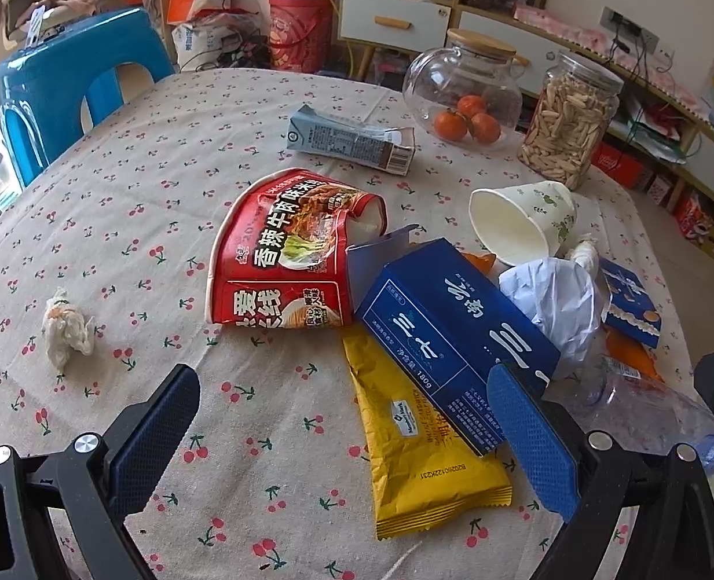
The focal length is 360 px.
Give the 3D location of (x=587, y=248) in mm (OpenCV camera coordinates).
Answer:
(183, -30, 239)

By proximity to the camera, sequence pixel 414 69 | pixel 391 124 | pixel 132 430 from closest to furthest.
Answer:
pixel 132 430, pixel 414 69, pixel 391 124

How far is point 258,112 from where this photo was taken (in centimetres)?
38.2

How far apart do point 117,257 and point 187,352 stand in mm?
112

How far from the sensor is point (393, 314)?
18.4 cm

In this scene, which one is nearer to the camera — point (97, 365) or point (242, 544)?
point (242, 544)

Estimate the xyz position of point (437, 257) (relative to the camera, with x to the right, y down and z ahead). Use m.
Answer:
(0.045, -0.018, 0.197)

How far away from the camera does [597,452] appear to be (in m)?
0.062

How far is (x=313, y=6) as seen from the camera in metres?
0.982

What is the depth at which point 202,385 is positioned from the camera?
188 mm

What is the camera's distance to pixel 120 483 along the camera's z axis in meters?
0.057

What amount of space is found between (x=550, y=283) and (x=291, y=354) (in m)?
0.159

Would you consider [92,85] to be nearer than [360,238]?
No

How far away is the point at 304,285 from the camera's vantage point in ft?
0.651

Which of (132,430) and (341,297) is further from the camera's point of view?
(341,297)

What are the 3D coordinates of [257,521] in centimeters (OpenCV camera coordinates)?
(-4.9, 11.9, 15.0)

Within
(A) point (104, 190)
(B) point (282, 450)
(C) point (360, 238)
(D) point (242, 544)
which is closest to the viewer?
(D) point (242, 544)

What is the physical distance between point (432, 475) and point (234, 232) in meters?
0.182

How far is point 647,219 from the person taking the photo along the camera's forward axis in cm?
93.0

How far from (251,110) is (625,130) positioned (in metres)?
1.181

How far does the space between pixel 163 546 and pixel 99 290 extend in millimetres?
182

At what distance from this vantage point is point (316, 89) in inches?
16.95

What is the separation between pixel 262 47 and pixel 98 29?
3.365ft
